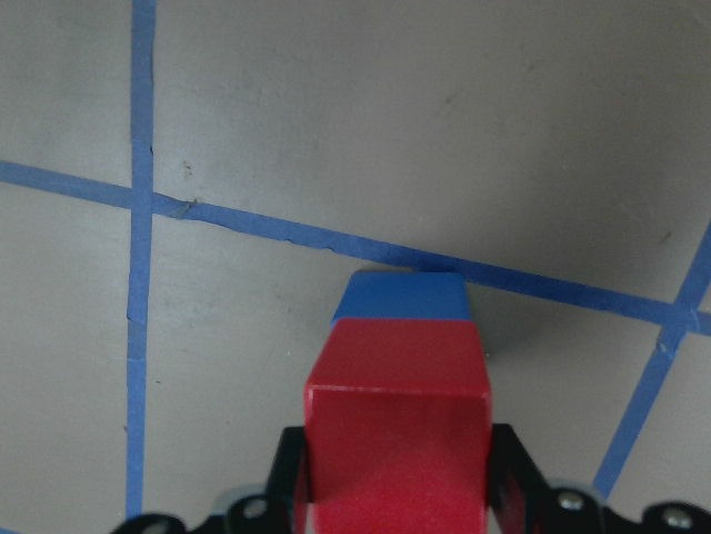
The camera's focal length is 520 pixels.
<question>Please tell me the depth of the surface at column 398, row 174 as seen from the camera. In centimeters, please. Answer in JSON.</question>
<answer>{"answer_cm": 21.0}</answer>
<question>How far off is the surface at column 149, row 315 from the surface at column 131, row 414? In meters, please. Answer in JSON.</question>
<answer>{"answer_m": 0.063}</answer>
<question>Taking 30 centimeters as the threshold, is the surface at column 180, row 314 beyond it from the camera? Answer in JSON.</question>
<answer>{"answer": false}</answer>
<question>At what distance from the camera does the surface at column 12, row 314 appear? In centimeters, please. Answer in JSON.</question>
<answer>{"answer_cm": 26.3}</answer>
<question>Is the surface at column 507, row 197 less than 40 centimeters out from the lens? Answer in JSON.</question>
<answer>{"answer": true}</answer>
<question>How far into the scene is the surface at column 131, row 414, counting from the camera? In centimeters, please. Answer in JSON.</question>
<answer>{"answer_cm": 27.5}</answer>
